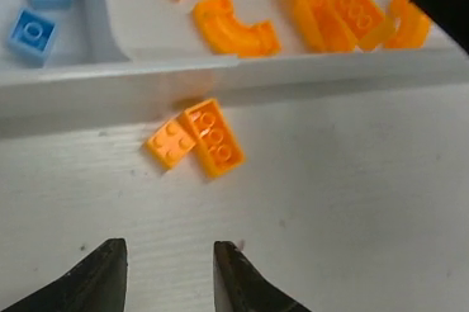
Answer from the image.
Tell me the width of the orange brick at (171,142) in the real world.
Approximately 1.7 centimetres.
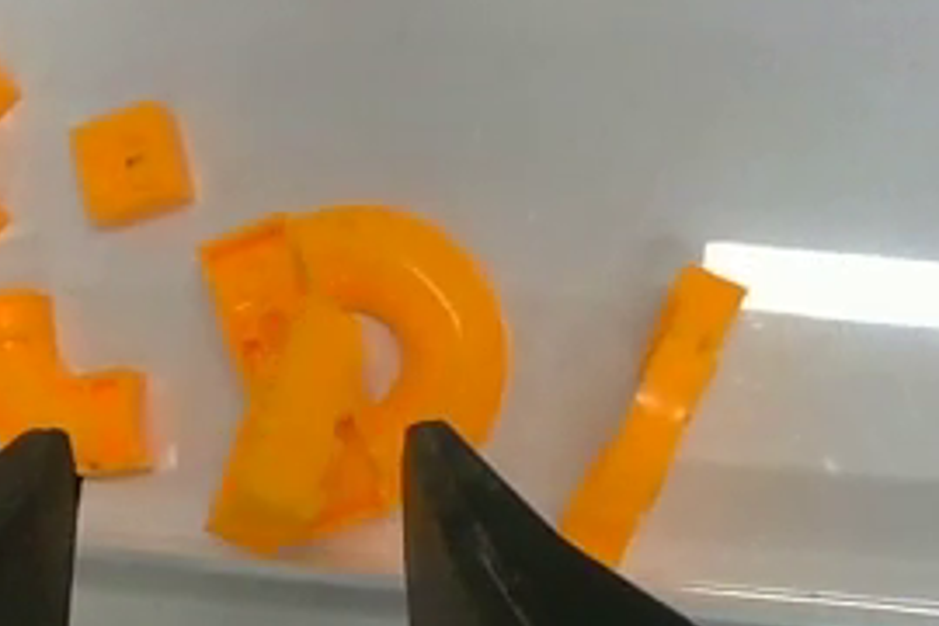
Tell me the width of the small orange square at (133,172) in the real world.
Approximately 1.8 centimetres.
